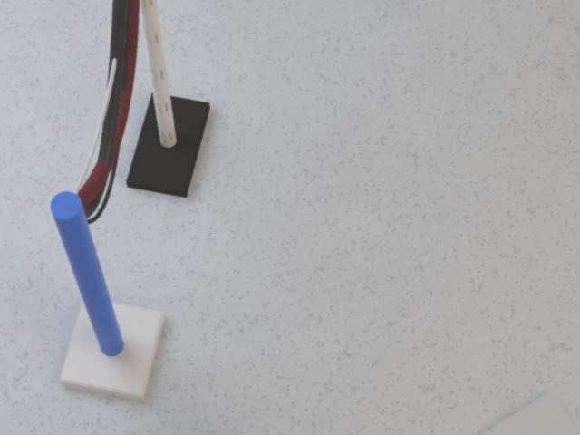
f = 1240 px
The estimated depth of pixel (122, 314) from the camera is 114.2 centimetres.
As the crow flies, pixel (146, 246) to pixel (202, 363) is 13.2 centimetres.
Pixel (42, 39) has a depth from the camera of 129.3 centimetres.
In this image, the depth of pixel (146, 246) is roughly 118.9 centimetres.
